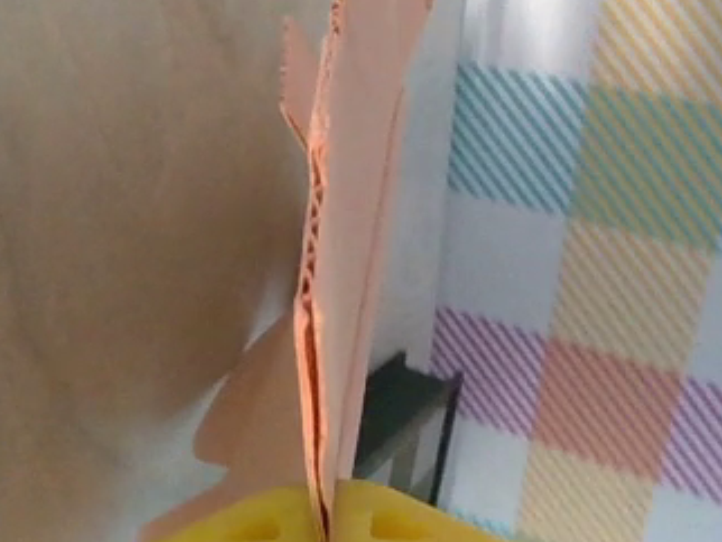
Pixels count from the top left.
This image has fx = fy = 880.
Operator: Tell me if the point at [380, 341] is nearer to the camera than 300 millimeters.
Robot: no
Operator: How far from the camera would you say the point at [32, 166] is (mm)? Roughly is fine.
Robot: 242
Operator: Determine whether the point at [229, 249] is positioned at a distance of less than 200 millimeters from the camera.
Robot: no
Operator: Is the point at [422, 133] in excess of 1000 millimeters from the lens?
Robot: no
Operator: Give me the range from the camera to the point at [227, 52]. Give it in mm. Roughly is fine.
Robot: 313
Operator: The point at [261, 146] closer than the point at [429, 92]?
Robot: yes
